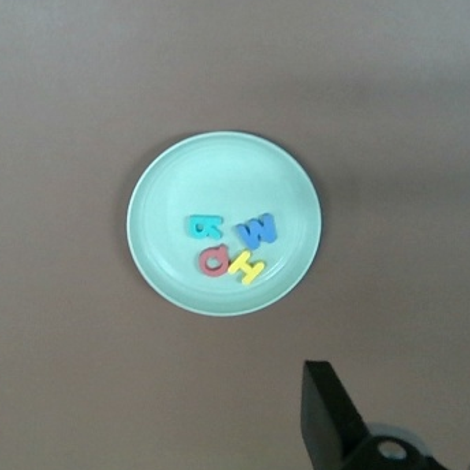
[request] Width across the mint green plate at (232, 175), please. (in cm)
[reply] 19.8 centimetres
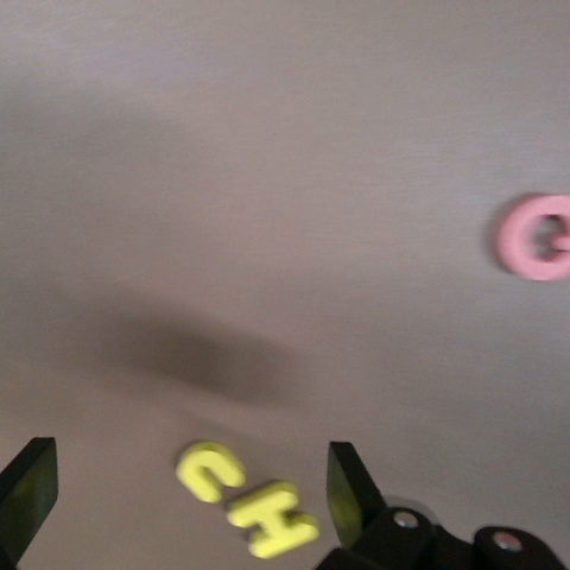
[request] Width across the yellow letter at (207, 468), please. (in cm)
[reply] 2.6 centimetres
